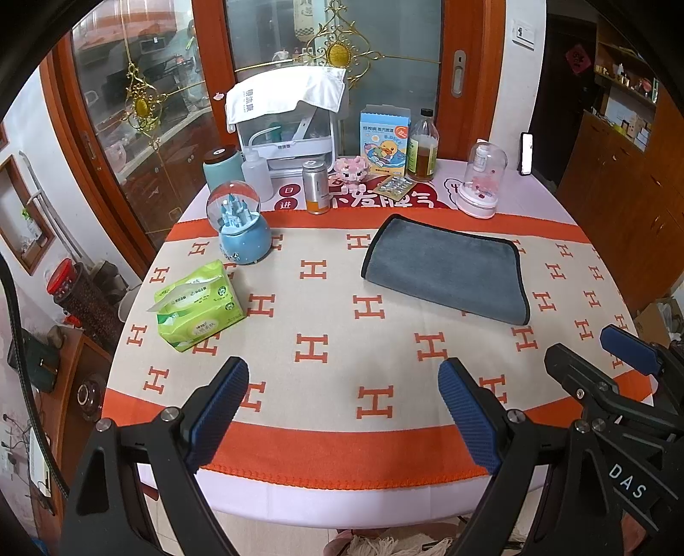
1. Checking: how far is the yellow duck at (386, 146) from my camera right now? No need to be exact.
59 centimeters
2. What's the range from the camera to the cream cloth at (325, 308)? No need to be exact.
41 centimeters
3. How long would a straight line from the cream cloth at (325, 308) to the yellow duck at (386, 146) be? No need to be exact.
46 centimeters
4. Which one is closer to the lens, point (341, 236) or point (506, 476), in this image?
Point (506, 476)
5. For the log: distance between the white cloth at (288, 93) and point (351, 326)? No need to be exact.
52 centimeters
6. Find the distance between the white cloth at (288, 93) and the camera. No need to be exact.
46 centimeters
